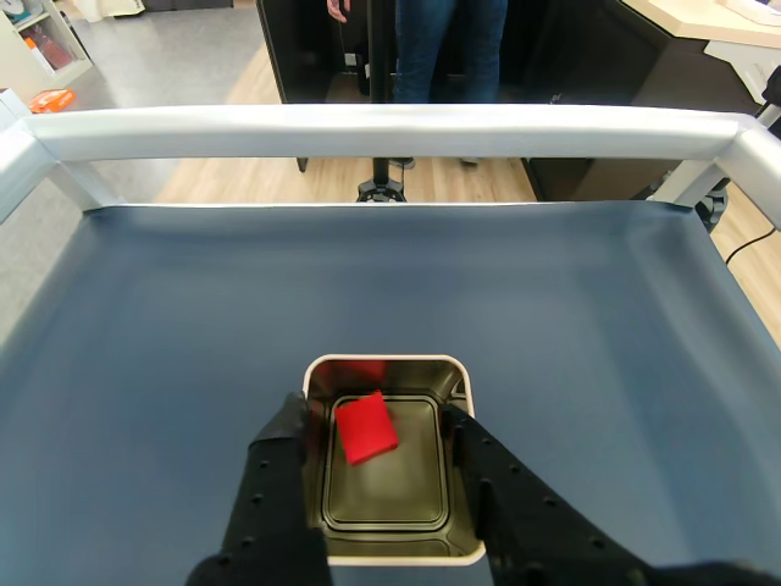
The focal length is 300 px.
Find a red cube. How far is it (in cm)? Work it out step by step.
Position in the image: (366, 429)
Opposite edges: (339, 437), (391, 419)
Apparent size = √((391 - 339)² + (437 - 419)²) = 55 px
True size ≈ 3.4 cm
Distance from the camera = focal length · true size / apparent size = 300 · 3.4 / 55 = 18.5 cm
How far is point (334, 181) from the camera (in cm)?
129.1
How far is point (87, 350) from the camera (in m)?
0.240
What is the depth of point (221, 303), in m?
0.263
